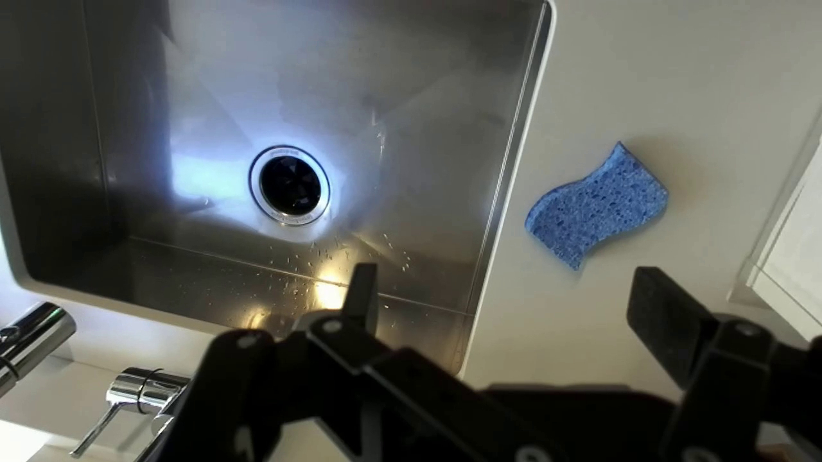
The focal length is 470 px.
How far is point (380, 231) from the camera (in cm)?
66.6
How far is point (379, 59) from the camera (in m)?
0.568
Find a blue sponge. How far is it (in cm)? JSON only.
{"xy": [609, 203], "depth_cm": 41.7}
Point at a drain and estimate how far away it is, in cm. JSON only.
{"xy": [286, 178], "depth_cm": 66.1}
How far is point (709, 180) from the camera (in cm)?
40.8
